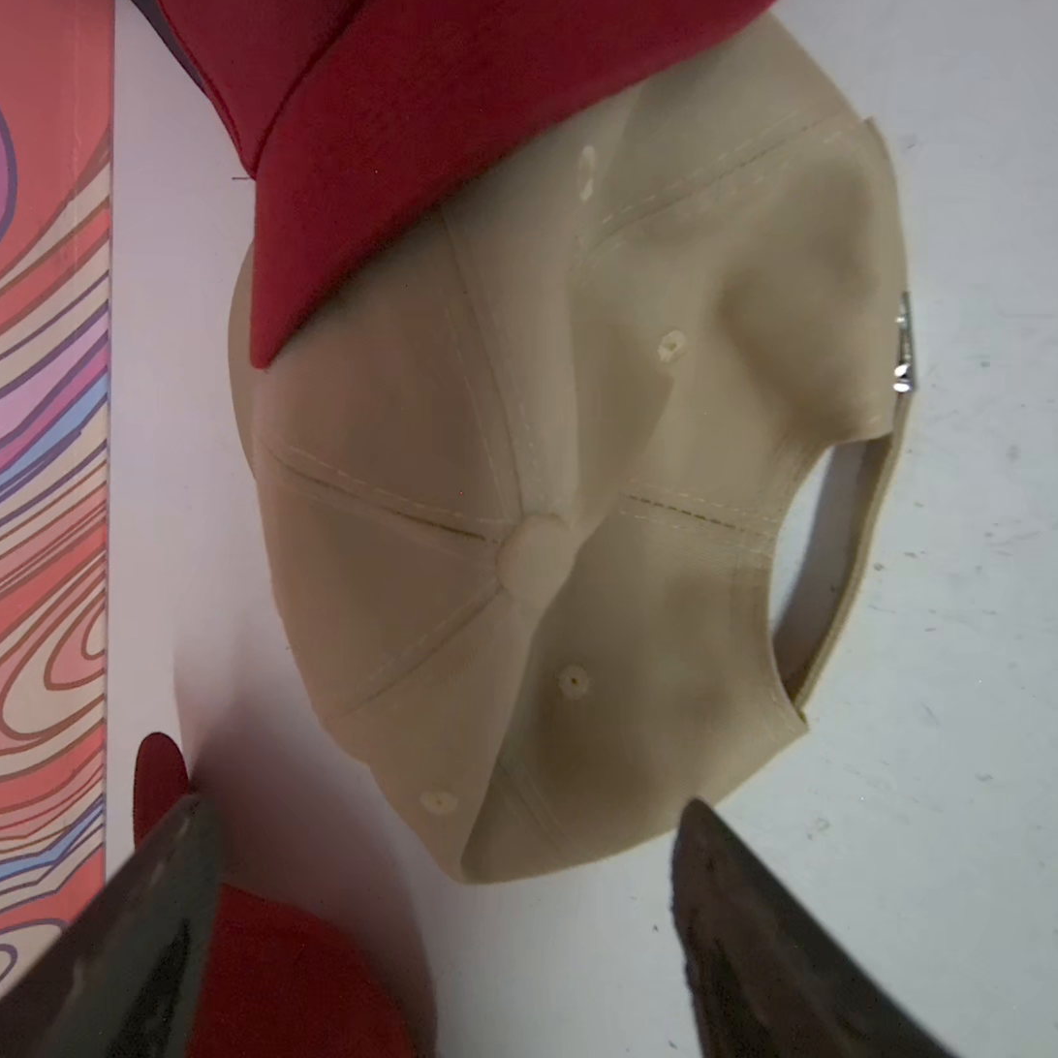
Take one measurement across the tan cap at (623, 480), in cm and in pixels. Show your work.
Physical span ≈ 14.7 cm
Edge pixels: (482, 175), (758, 768)
Span in pixels = √((758 - 482)² + (768 - 175)²) = 654 px
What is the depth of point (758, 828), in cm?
18.9
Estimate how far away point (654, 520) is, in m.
0.182
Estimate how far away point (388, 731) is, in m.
0.149
